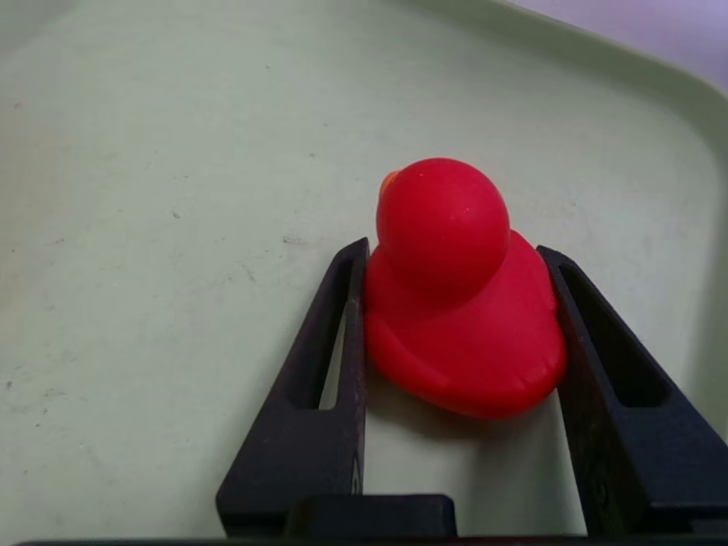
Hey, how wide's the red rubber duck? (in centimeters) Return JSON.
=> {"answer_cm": 4.5}
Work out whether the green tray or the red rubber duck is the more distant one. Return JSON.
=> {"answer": "green tray"}
